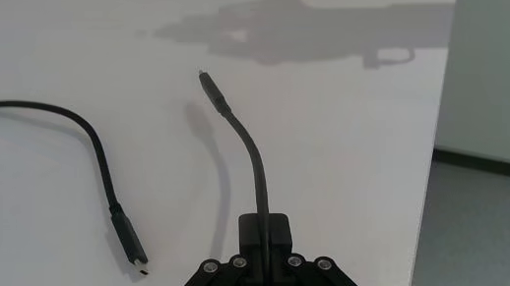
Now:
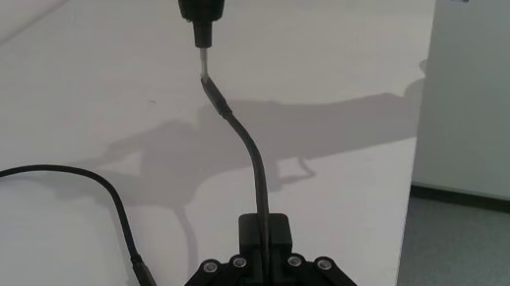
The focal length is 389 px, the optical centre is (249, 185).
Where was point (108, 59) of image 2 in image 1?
out of view
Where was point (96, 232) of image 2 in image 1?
[72, 177]
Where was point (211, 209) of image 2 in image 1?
[203, 155]
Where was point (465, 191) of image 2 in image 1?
[469, 152]
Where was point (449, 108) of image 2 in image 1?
[461, 63]
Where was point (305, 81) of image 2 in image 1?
[315, 14]
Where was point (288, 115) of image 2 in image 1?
[295, 52]
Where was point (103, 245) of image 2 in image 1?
[79, 191]
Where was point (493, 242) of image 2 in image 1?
[493, 205]
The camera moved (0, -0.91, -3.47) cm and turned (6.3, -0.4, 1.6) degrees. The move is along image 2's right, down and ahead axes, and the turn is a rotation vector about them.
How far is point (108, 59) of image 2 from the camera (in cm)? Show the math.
In image 1: out of view, so can't triangulate
Estimated depth ≈ 44.7 cm
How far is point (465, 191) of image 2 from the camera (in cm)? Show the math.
In image 1: (469, 152)
Lens distortion: small
Without the rotation = (469, 152) rotated by (-6.3, 0.4, -1.6) degrees = (471, 189)
Shift in x = 471 − 465 = 6 px, too small to triangulate
Estimated depth ≈ 123.9 cm
